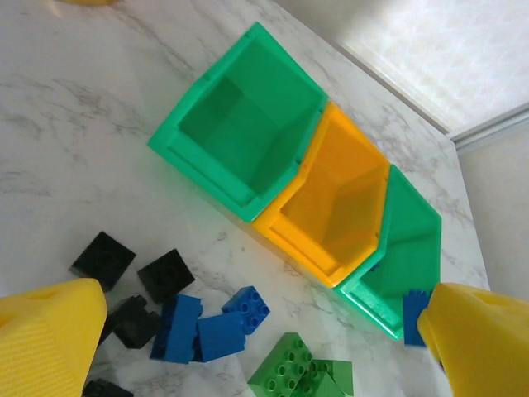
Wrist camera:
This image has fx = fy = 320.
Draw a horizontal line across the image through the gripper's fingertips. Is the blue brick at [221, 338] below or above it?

Below

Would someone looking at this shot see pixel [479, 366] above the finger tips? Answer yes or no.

No

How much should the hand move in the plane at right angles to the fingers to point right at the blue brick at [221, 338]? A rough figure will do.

Left 4 centimetres, then down 15 centimetres

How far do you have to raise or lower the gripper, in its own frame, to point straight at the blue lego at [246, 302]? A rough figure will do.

Down 16 centimetres

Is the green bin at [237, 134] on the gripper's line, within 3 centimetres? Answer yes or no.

No

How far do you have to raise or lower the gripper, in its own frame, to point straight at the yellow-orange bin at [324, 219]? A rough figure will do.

Down 16 centimetres

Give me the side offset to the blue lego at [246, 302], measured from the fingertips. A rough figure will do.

Left 2 centimetres

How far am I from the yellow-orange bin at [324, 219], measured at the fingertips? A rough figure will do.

Around 34 centimetres

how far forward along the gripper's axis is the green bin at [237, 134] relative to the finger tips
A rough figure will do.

Around 30 centimetres

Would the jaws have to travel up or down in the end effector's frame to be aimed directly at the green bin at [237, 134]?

Down

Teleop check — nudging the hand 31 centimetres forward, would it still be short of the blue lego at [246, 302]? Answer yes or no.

No

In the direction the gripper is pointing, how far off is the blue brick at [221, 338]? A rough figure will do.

Around 10 centimetres

